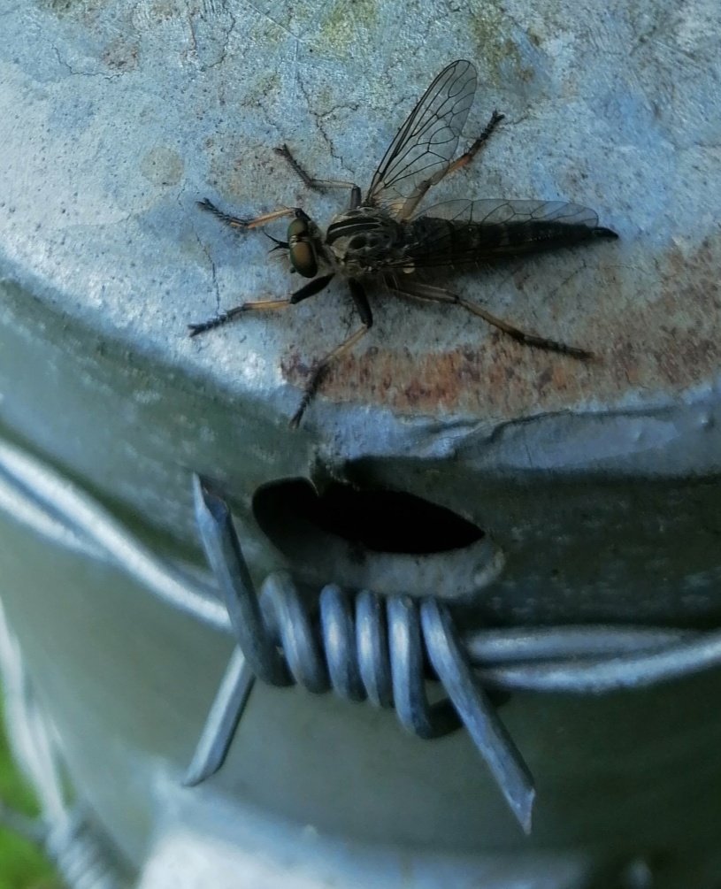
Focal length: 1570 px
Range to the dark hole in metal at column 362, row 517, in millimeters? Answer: Roughly 75mm.
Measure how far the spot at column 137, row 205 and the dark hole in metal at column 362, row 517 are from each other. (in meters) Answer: About 0.018m apart.
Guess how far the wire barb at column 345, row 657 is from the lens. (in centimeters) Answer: Estimated at 6.8cm.
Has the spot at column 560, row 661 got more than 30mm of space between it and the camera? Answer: Yes.
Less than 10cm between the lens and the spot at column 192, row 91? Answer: Yes.
